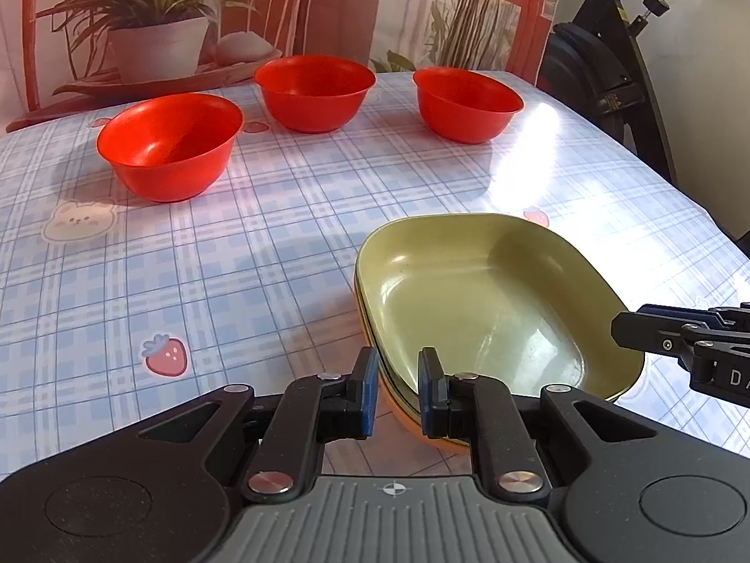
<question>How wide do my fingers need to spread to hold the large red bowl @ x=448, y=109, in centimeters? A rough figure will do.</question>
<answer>10 centimeters</answer>
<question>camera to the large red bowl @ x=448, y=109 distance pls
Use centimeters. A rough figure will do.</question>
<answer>39 centimeters</answer>
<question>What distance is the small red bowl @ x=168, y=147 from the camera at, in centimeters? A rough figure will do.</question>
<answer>34 centimeters</answer>
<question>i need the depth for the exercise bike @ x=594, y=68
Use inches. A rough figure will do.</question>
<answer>32 inches</answer>
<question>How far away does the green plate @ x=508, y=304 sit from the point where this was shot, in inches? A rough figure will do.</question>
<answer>10 inches</answer>
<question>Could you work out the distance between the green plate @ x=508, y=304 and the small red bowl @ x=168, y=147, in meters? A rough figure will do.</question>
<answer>0.31 meters</answer>
